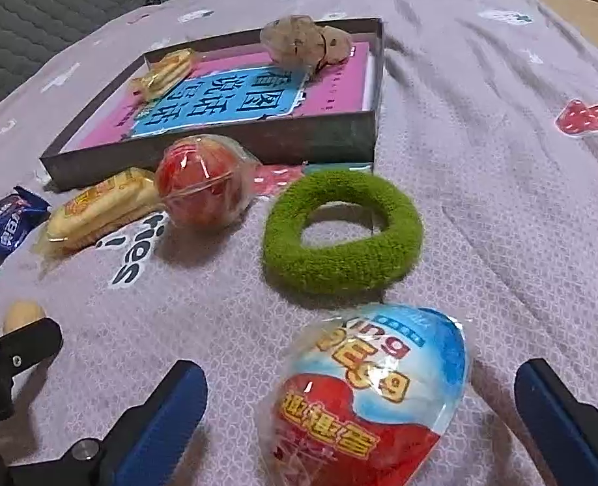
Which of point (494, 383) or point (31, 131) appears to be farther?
point (31, 131)

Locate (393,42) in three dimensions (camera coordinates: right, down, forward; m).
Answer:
(0.096, -0.219, 0.387)

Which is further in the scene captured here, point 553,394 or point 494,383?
point 494,383

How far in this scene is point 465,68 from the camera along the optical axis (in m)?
0.327

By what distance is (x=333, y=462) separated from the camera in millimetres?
91

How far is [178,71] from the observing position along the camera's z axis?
0.413 m

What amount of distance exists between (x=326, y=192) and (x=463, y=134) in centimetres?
11.5

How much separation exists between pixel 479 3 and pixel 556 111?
0.355 metres

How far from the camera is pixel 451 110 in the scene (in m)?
0.274

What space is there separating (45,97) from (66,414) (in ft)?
1.888

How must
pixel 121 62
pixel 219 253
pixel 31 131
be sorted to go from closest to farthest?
pixel 219 253 → pixel 31 131 → pixel 121 62

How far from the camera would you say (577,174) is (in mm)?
196

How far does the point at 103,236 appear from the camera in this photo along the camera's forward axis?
0.824 feet

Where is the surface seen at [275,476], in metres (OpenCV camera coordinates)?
(-0.011, 0.080, 0.122)

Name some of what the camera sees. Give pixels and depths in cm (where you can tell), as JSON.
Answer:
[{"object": "wrapped red-and-blue toy egg", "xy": [367, 421], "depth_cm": 9.2}, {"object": "green fuzzy ring", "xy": [341, 229]}]

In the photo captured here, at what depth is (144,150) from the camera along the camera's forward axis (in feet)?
0.942

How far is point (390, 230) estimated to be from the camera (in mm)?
167

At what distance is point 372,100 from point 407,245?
0.183 metres
